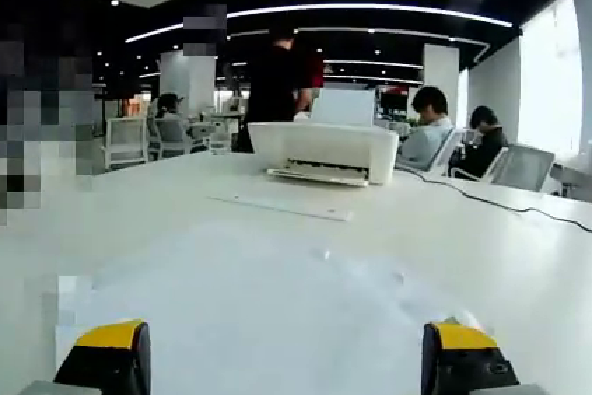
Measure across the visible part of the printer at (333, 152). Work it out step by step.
Actual size ≈ 39.8 cm
Opposite edges: (253, 146), (394, 158)
Apparent size = √((394 - 253)² + (158 - 146)²) = 142 px
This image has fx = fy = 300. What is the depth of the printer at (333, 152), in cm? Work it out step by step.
Distance from the camera = focal length · actual size / apparent size = 300 · 39.8 / 142 = 84.1 cm
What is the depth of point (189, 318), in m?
0.235
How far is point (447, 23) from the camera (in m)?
3.779
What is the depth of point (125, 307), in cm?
23.4
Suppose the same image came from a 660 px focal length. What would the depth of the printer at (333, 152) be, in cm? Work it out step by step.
Distance from the camera = focal length · actual size / apparent size = 660 · 39.8 / 142 = 185.0 cm
